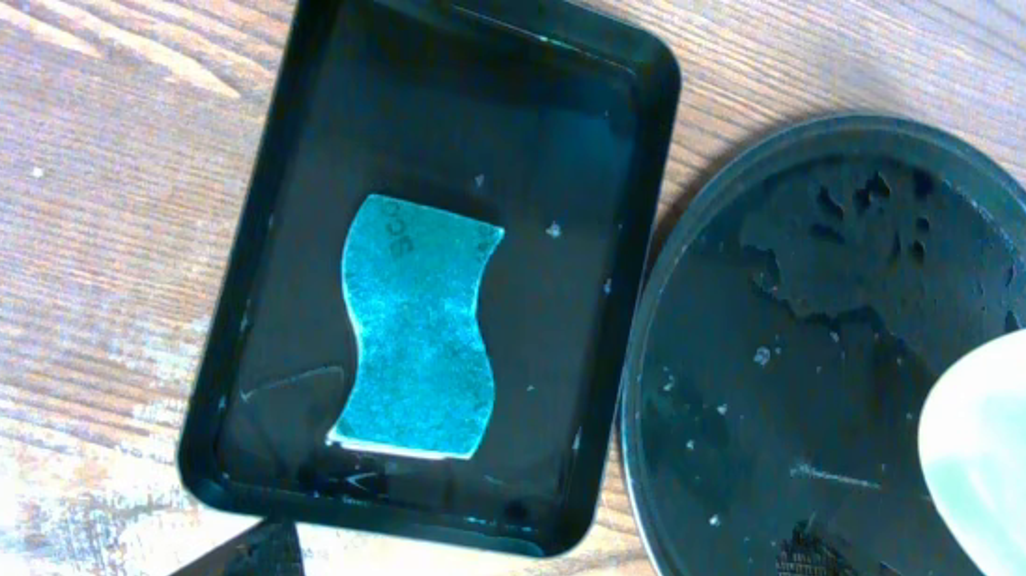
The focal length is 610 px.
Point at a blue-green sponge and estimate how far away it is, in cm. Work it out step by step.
Pixel: (421, 326)
Edges: (411, 452), (424, 205)
Apparent size = sqrt((424 - 411)^2 + (452 - 205)^2) = 247 px
Real size: about 12.4 cm
Depth = focal length * real size / apparent size = 610 * 12.4 / 247 = 30.6 cm
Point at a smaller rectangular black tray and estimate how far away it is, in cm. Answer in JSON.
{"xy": [567, 281], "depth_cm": 33.1}
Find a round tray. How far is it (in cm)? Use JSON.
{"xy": [800, 376], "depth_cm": 36.7}
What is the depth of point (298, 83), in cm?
29.6
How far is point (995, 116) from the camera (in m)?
0.426
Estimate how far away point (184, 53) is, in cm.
28.7
